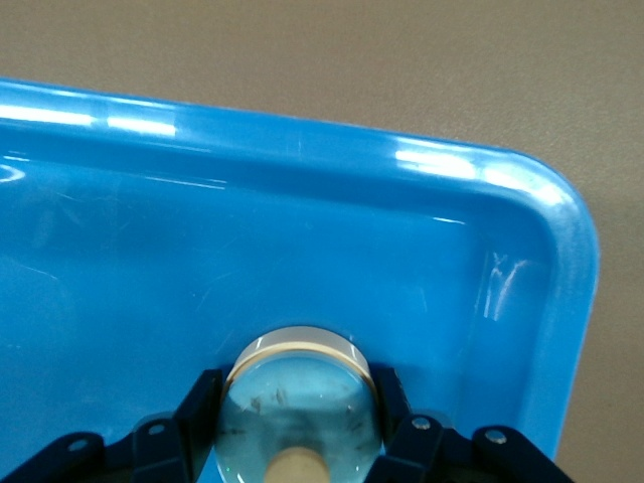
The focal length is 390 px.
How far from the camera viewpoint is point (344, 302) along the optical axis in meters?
0.151

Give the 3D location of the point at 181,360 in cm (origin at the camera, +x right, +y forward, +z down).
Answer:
(-5.7, 15.6, 4.7)

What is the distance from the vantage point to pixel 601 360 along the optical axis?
0.508 feet

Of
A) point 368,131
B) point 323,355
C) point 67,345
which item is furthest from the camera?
point 67,345

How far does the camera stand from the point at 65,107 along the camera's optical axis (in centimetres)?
11.3

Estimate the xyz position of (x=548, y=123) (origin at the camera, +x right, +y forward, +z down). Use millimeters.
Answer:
(83, 143, -44)

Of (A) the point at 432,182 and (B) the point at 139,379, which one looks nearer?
(A) the point at 432,182

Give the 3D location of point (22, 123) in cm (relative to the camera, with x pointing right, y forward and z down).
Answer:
(-9.0, 11.5, -3.6)

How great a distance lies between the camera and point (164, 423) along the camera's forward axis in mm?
114

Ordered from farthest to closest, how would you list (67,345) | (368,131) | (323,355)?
(67,345) > (323,355) > (368,131)

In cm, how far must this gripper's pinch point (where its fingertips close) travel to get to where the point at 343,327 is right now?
3.4

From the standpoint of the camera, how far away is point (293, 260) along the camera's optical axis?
14.9cm

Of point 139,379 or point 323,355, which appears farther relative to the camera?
point 139,379

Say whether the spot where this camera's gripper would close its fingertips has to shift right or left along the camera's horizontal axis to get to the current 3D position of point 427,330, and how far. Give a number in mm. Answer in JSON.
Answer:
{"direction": "right", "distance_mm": 51}

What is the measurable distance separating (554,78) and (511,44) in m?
0.020

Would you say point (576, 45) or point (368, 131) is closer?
point (368, 131)

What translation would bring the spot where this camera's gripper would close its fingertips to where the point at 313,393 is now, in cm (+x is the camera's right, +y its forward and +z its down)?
(0.7, -3.9, -1.1)

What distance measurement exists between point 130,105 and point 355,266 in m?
0.092

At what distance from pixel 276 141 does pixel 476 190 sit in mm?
61

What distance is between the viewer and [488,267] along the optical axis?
0.145m

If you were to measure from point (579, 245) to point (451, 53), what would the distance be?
0.262 feet

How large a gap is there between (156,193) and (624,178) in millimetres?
177

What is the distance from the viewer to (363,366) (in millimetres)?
140

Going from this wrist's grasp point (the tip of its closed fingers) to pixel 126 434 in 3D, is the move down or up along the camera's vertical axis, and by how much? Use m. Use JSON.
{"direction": "down", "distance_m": 0.020}

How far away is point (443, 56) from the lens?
141 millimetres

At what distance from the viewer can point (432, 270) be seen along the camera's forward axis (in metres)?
0.148

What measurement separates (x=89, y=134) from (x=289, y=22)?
0.260ft
